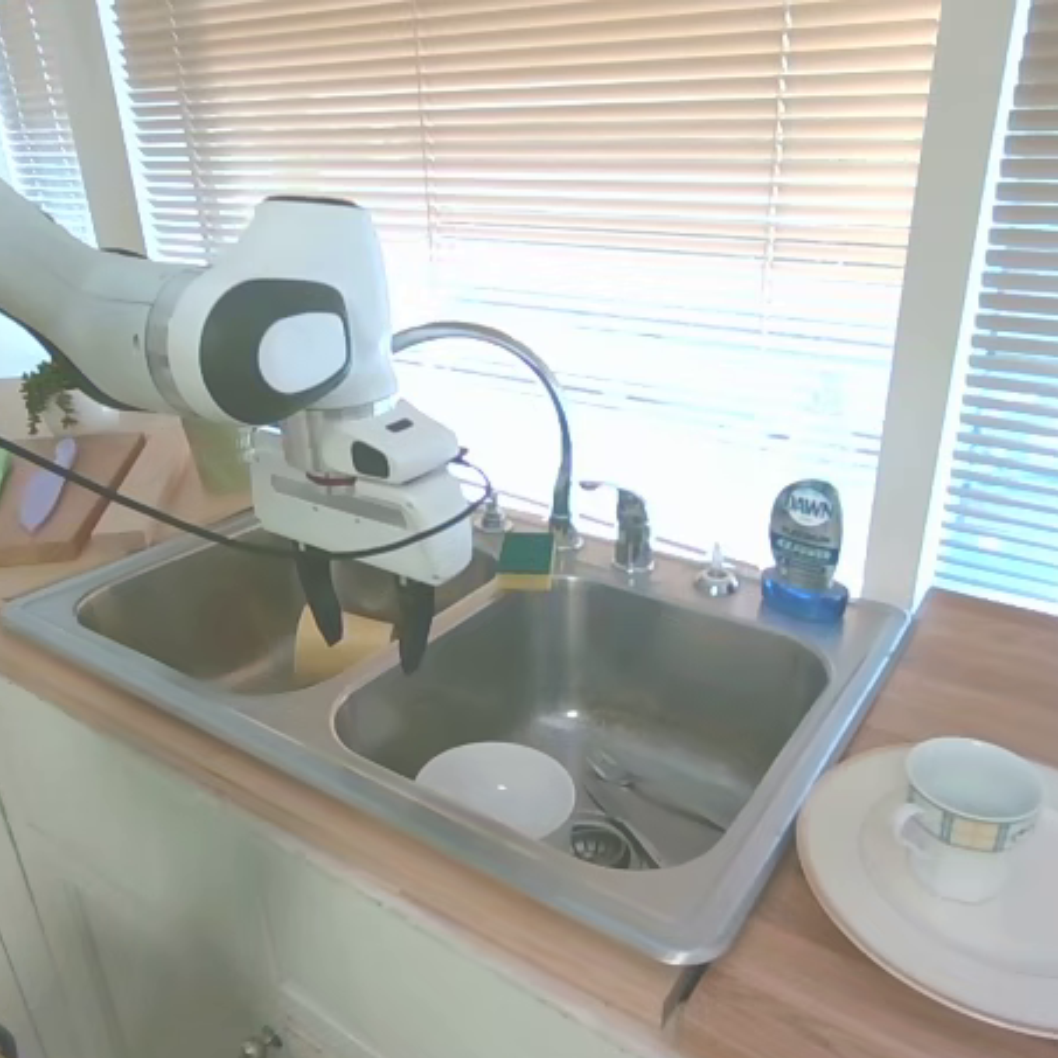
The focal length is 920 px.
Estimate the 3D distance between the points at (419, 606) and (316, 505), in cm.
10.8
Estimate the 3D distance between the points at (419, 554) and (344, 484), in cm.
7.5
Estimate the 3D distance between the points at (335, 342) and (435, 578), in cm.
17.4
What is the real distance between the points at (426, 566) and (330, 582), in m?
0.144
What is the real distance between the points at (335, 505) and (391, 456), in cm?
9.4
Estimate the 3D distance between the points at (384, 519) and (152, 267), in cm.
21.8
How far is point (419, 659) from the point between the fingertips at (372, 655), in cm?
5.0
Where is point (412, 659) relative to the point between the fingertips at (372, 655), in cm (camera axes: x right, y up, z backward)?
3.7, 0.0, 3.5
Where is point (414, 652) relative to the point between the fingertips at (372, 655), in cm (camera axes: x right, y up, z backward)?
3.9, 0.6, 3.7
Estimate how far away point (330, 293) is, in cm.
56.6
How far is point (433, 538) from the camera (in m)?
0.627
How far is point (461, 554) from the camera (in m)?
0.653
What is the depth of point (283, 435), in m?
0.643
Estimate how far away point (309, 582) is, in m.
0.748
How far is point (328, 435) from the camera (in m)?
0.620
